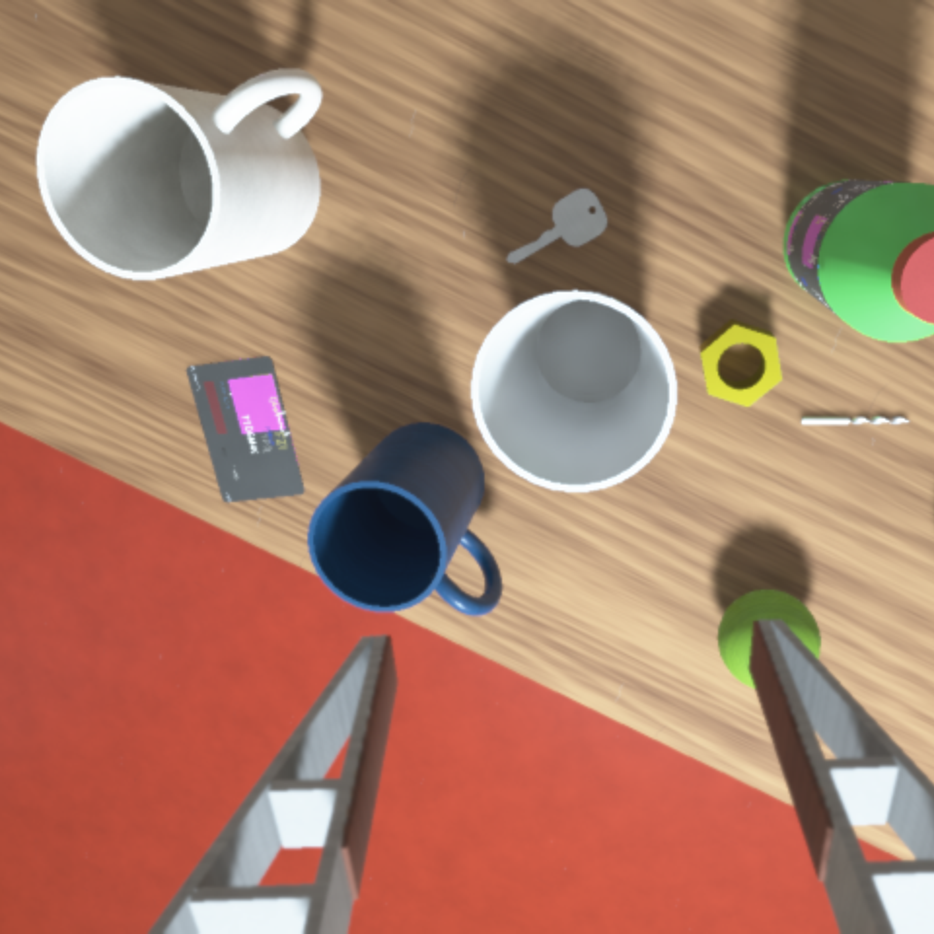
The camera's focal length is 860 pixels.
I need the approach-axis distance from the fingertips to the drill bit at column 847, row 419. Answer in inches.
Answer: Approximately 12.8 inches.
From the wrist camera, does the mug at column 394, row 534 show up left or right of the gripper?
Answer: My answer: left.
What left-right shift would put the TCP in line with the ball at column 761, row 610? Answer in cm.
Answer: Around 12.0 centimetres to the right.
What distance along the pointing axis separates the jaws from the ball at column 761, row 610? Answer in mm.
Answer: 280 millimetres along the approach axis.
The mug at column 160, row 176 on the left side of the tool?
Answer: Yes
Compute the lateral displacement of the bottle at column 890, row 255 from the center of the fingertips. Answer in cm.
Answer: From here, 12.2 centimetres to the right.
